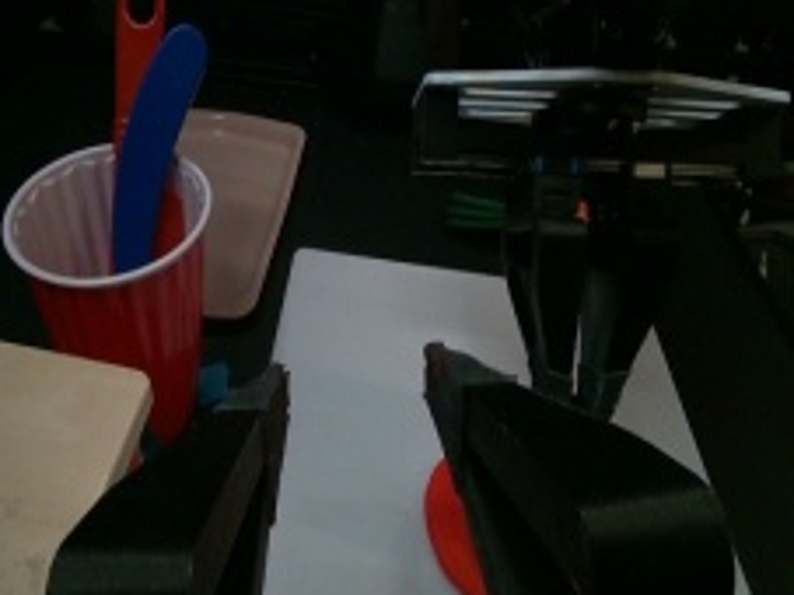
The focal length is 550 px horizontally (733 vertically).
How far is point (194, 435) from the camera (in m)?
0.103
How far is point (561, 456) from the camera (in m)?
0.086
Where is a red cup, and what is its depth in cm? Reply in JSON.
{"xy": [54, 229], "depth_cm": 28.2}
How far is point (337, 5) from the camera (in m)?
0.681
